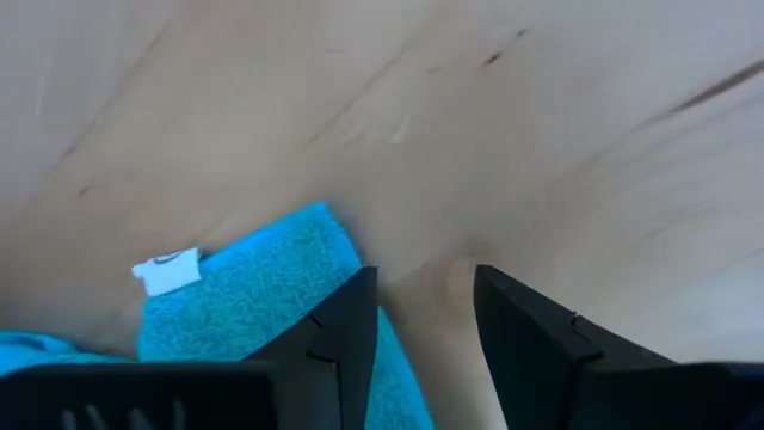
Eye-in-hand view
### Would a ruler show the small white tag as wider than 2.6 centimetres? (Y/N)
N.

